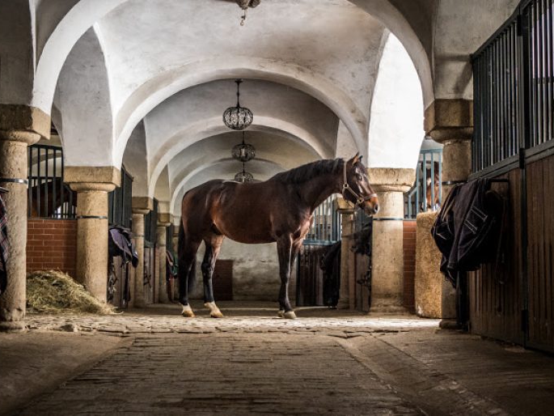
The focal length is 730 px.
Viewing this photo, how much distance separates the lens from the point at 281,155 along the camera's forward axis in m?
23.0

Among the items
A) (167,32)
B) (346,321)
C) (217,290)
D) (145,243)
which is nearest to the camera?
(346,321)

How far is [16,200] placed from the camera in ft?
24.6

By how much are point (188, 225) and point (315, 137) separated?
20.1ft

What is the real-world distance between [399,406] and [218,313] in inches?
264

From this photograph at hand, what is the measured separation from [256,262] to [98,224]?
51.0 feet

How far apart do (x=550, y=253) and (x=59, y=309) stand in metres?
7.68

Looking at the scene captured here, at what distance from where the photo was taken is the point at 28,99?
758 cm

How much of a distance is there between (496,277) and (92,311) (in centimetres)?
677

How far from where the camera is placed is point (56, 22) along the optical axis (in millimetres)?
7889

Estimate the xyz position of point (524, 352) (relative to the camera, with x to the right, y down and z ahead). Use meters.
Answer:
(1.90, 1.11, 5.60)

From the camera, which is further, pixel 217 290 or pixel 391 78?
pixel 217 290

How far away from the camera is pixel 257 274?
1081 inches

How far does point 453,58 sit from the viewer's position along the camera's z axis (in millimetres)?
7790

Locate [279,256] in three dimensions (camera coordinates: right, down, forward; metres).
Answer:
(0.03, 0.69, 10.47)

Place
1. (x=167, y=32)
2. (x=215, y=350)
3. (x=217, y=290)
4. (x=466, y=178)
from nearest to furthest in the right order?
(x=215, y=350)
(x=466, y=178)
(x=167, y=32)
(x=217, y=290)

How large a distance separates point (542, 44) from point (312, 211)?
5.24 meters

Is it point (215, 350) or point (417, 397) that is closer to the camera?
point (417, 397)

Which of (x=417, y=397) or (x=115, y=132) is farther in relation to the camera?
(x=115, y=132)

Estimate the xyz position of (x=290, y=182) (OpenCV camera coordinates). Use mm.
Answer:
(198, -367, 10539)

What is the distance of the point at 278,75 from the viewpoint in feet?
44.1

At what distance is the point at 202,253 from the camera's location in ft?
92.3

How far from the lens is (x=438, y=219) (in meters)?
6.91
